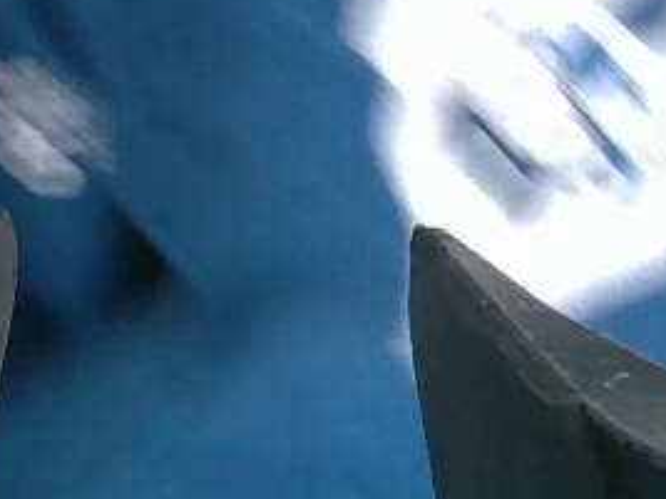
[request] What distance is the surface at (530, 351) from the camera at?
[reply] 0.098 m
[request] How far does the camera sit from the surface at (329, 85)?
[reply] 0.259 m
[request] Please tell me the depth of the surface at (396, 110) as seen from the camera.
[reply] 0.293 m
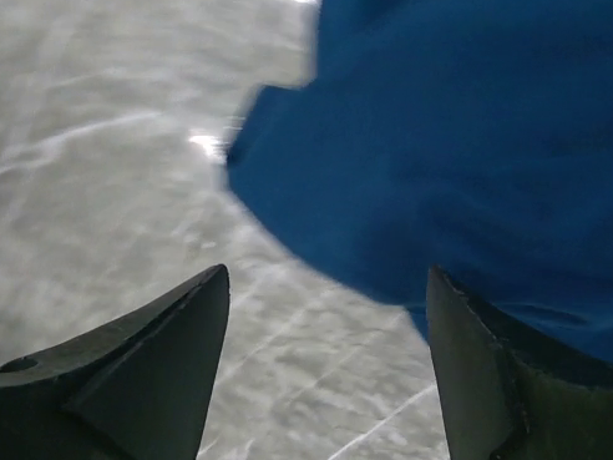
[request] What distance is the surface at (166, 141) from the camera at?
[reply] 0.281 m
[request] How far does the camera sit from the surface at (462, 395)?
[reply] 0.101 m
[request] Please tell me the depth of the surface at (325, 193) as seen from the camera.
[reply] 0.200 m
